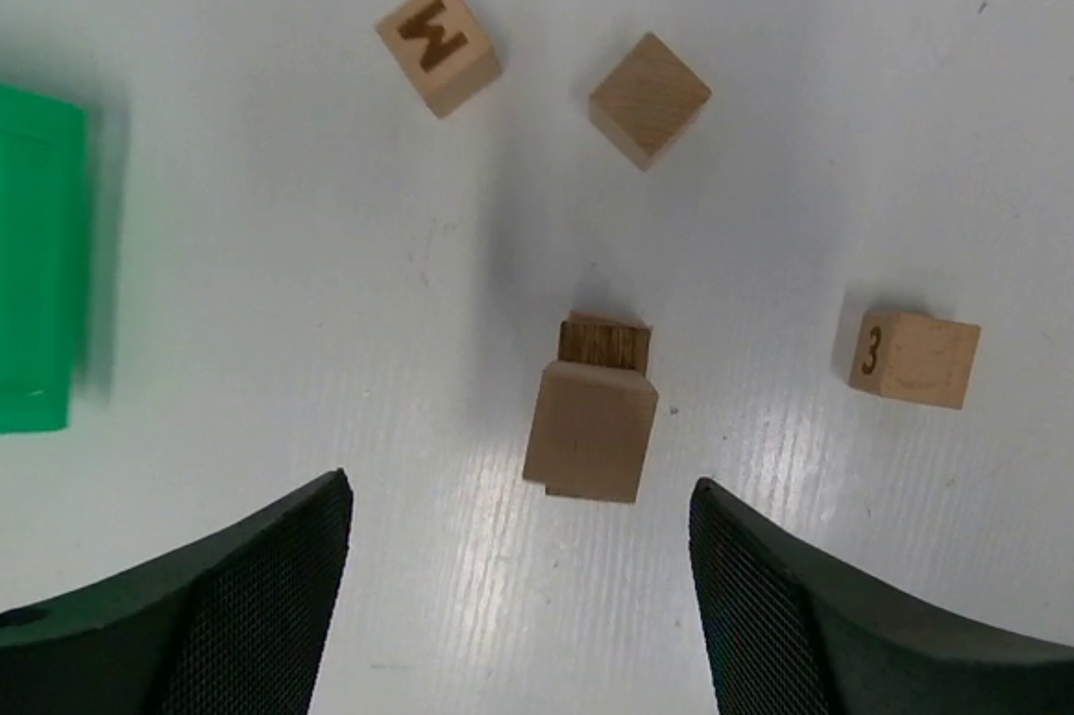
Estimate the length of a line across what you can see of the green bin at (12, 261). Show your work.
Physical size ≈ 11.8 cm
Opposite edges: (24, 91), (24, 431)
Size in the image = 431 - 91 = 340 px
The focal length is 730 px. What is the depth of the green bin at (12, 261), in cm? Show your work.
Distance = focal length * physical size / size in the image = 730 * 11.8 / 340 = 25.3 cm
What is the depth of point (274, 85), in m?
0.276
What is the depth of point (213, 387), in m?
0.294
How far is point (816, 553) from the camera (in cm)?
10.0
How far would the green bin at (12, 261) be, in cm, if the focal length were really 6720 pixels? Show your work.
Distance = focal length * physical size / size in the image = 6720 * 11.8 / 340 = 233.2 cm
